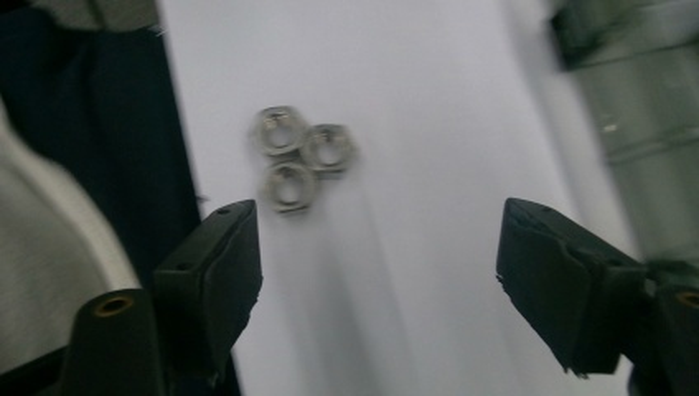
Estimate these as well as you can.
Q: Is the hex nut at (281, 126) more than 0.01 metres wide? True or false?
A: true
Q: Can you tell me if the shiny silver nut at (289, 185) is too wide for a gripper that opens to 0.01 metres? True or false?
A: true
